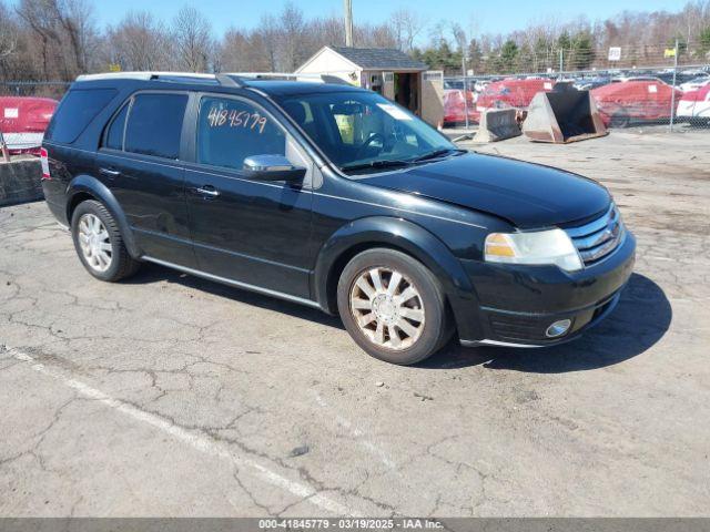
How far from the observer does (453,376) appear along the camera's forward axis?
3768mm

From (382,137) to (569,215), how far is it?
160 centimetres

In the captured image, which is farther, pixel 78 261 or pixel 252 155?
pixel 78 261

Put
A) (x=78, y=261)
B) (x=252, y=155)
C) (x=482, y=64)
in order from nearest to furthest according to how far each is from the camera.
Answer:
(x=252, y=155)
(x=78, y=261)
(x=482, y=64)

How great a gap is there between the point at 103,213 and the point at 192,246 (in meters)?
1.17

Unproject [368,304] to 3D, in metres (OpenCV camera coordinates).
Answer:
(0.09, 0.25, 3.91)

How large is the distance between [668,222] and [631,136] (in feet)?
35.8

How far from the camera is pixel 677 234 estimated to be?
6.69 m

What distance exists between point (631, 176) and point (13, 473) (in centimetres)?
1026

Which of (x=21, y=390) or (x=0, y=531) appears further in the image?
(x=21, y=390)

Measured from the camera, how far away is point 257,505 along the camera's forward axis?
8.82 ft

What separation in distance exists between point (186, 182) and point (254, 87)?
34.5 inches

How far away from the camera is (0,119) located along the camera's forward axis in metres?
12.9

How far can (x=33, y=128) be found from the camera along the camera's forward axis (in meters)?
13.0

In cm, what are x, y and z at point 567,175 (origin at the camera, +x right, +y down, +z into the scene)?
(152, -65, 436)

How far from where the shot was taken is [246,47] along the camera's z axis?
54.6m

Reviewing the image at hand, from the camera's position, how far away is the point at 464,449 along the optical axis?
3.04m

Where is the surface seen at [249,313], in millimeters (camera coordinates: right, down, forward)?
(-851, 379, 4879)

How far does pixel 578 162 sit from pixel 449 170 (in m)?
9.31

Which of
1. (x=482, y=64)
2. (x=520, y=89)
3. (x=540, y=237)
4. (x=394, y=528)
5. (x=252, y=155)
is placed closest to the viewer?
(x=394, y=528)

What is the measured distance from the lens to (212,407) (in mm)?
3492

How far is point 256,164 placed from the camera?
3902mm

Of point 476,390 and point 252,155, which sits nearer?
point 476,390
